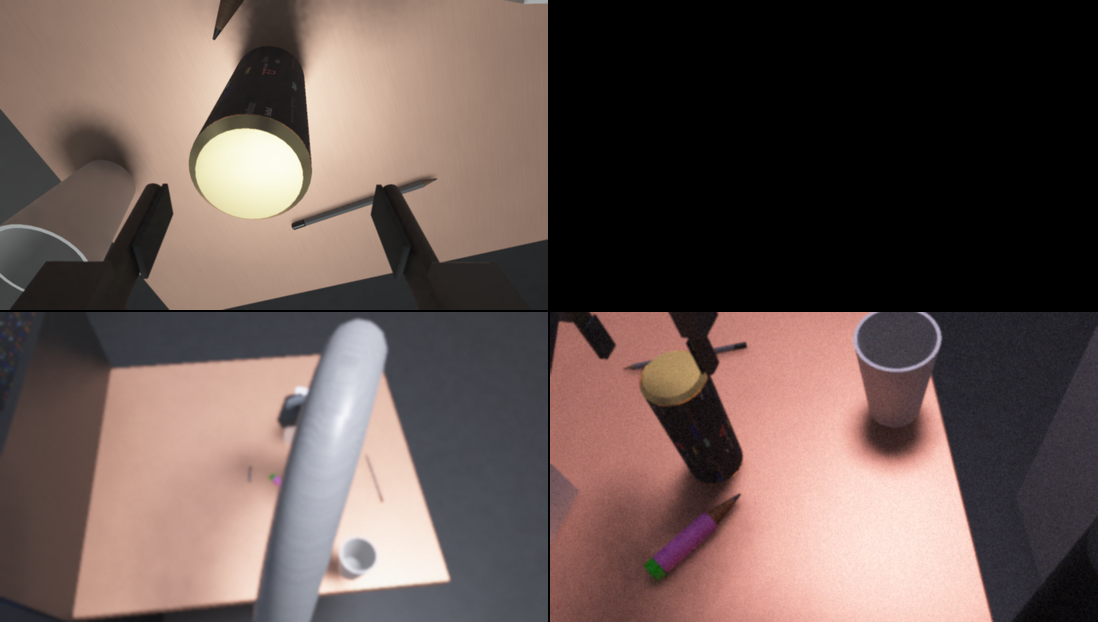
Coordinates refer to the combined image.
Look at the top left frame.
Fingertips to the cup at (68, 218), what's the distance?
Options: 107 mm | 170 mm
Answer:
170 mm
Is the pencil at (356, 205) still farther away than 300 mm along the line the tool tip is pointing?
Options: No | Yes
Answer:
No
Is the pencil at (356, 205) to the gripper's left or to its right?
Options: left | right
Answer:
right
